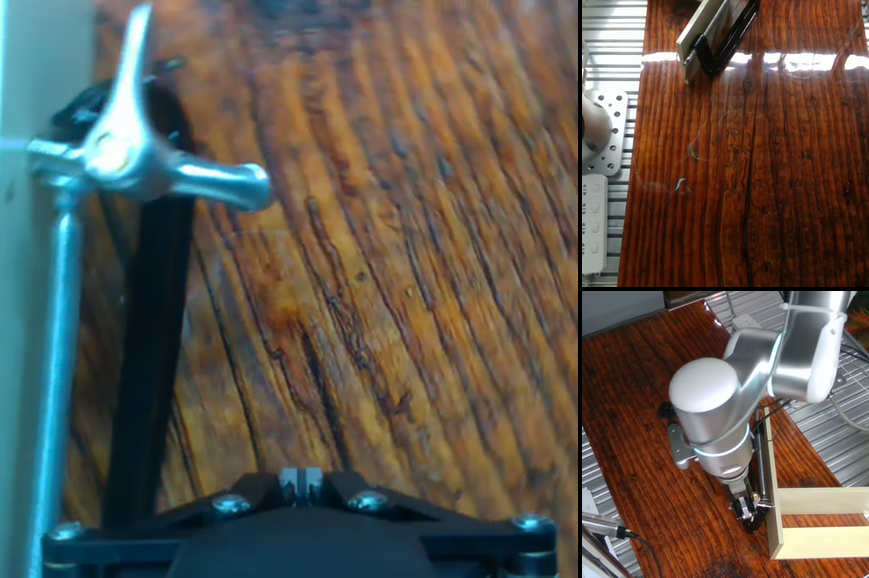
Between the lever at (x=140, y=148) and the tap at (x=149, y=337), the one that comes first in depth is the lever.
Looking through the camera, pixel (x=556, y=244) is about 0.473m away.
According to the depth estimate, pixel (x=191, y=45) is 0.450m from the camera.
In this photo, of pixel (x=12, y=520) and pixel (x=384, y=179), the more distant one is pixel (x=384, y=179).
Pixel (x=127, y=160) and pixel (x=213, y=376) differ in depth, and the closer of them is pixel (x=127, y=160).
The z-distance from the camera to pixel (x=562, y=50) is 0.466m.
